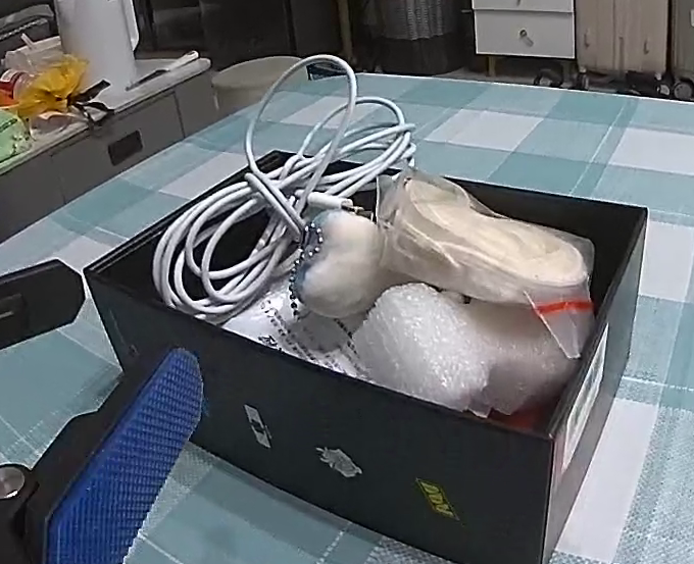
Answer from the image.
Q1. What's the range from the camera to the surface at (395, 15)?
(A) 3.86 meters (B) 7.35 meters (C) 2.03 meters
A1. C

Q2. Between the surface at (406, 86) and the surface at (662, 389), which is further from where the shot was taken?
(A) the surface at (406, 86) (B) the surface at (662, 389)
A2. A

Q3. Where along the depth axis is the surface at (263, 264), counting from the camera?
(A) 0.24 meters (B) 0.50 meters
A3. A

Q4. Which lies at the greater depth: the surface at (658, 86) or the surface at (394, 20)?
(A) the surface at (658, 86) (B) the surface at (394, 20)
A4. B

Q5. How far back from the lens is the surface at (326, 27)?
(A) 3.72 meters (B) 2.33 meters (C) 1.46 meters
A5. B

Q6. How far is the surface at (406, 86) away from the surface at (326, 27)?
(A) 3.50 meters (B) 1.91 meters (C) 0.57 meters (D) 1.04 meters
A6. B

